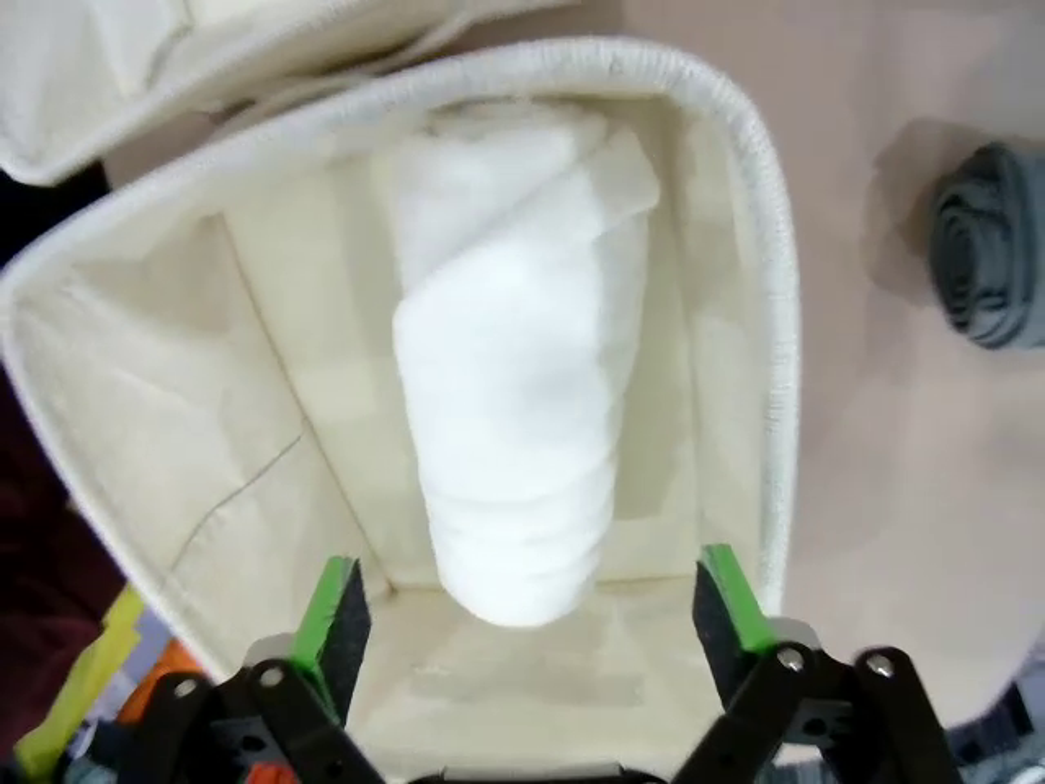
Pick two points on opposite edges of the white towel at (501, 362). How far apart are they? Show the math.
True span ≈ 8.2 cm
Opposite edges: (394, 348), (627, 379)
Apparent span = √((627 − 394)² + (379 − 348)²) = 235 px
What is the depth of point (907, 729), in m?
0.069
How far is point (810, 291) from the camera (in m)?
0.233
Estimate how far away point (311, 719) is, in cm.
8.0
